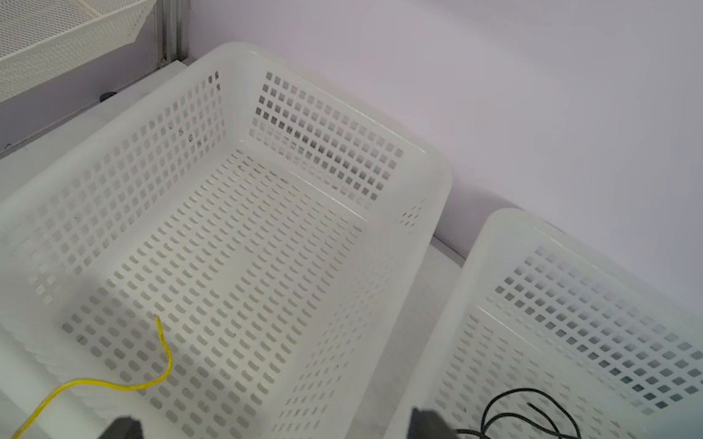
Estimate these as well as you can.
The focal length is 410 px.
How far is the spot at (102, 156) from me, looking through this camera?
295 millimeters.

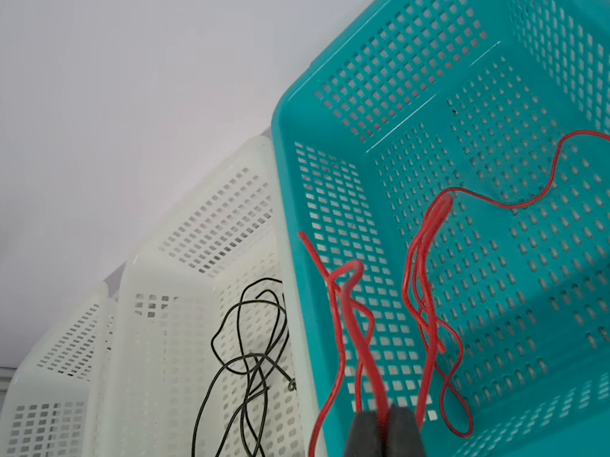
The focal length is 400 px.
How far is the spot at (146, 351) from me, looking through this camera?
494 millimeters.

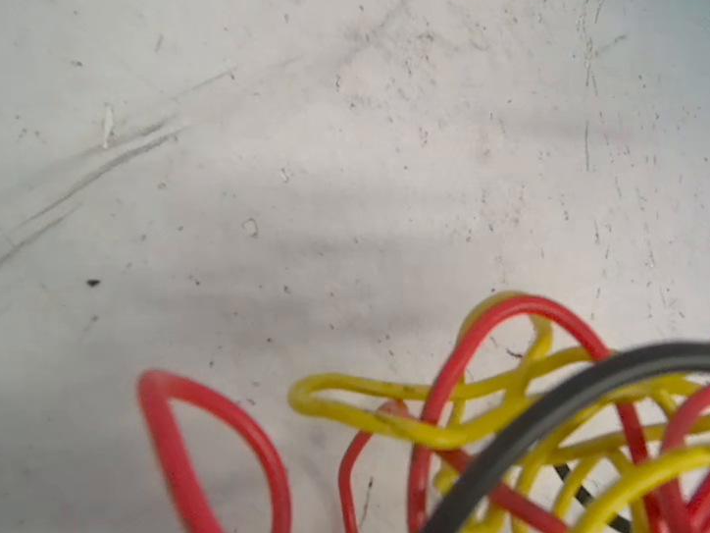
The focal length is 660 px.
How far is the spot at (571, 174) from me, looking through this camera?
234 millimeters.

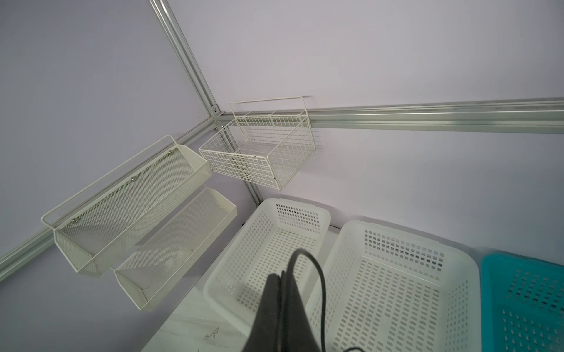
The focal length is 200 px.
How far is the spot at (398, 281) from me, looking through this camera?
486 millimeters.

